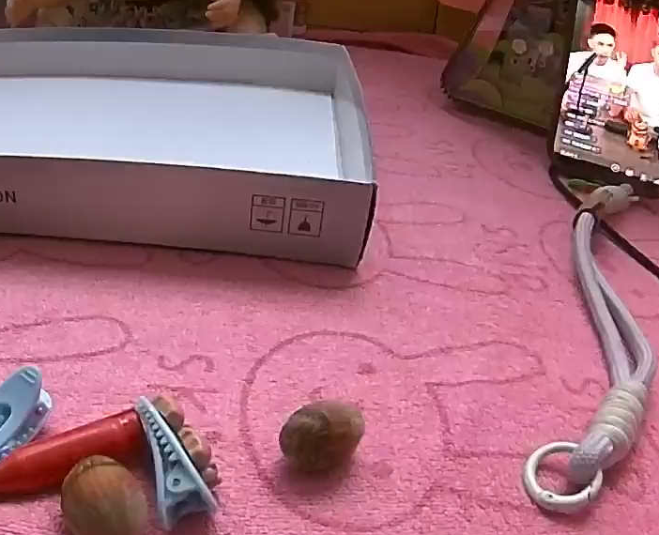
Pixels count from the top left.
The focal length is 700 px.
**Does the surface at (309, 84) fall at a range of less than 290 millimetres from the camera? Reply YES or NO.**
NO

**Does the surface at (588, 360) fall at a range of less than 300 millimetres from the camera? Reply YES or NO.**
YES

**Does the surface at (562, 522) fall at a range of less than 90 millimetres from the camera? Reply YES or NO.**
NO

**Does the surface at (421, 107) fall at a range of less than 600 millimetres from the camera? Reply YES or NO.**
YES

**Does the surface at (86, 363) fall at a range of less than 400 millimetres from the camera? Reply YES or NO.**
YES

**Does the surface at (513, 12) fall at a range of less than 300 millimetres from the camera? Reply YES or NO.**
NO

